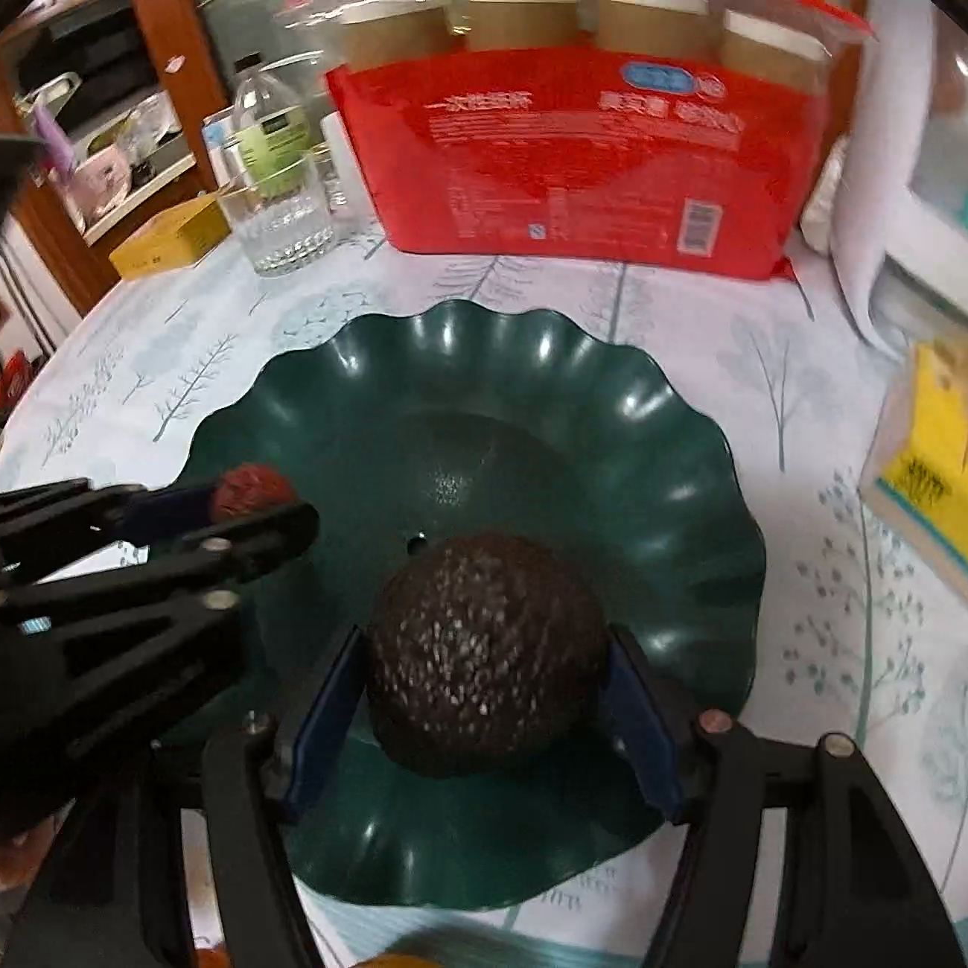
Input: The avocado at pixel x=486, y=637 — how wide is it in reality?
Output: It measures about 5.7 centimeters.
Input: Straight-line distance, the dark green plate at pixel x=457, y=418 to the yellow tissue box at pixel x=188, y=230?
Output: About 41.6 centimeters, straight-line.
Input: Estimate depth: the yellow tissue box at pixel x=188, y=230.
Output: 33.5 centimeters, roughly.
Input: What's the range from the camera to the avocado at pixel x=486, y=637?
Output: The depth is 9.4 centimeters.
